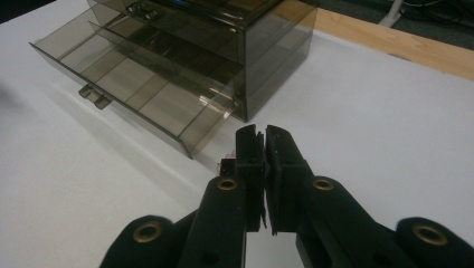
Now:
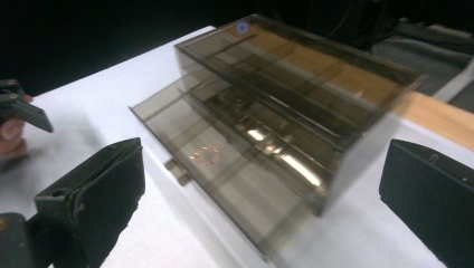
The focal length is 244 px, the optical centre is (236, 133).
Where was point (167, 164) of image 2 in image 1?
[82, 92]
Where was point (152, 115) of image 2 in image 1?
[64, 55]
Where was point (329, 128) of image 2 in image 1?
[232, 14]
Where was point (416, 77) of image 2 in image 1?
out of view
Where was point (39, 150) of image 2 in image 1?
out of view
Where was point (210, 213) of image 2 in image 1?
[141, 138]
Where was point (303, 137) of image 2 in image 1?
[211, 32]
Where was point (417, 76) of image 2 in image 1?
out of view
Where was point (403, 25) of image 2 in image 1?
out of view
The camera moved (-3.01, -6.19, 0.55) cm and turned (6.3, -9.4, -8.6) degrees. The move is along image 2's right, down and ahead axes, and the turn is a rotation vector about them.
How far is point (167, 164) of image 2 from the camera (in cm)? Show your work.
Match in image 1: (82, 92)
Lens distortion: small
Corrected for the turn = (82, 92) rotated by (-6.3, 9.4, 8.6) degrees = (140, 104)
Disparity in y = 104 - 164 = -60 px
Pixels from centre = 104 - 133 = -29 px
Depth = (focal length * move down - pixels from centre * move ahead) / disparity = (244 * (-6.19) - (-29) * 0.55) / (-60) = (-1510.36 - (-15.95)) / (-60) = -1494.41 / (-60) = 24.9 cm
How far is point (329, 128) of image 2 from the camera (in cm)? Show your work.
Match in image 1: (232, 14)
Lens distortion: small
Corrected for the turn = (232, 14) rotated by (-6.3, 9.4, 8.6) degrees = (287, 48)
Disparity in y = 48 - 128 = -80 px
Pixels from centre = 48 - 133 = -85 px
Depth = (focal length * move down - pixels from centre * move ahead) / disparity = (244 * (-6.19) - (-85) * 0.55) / (-80) = (-1510.36 - (-46.75)) / (-80) = -1463.61 / (-80) = 18.3 cm
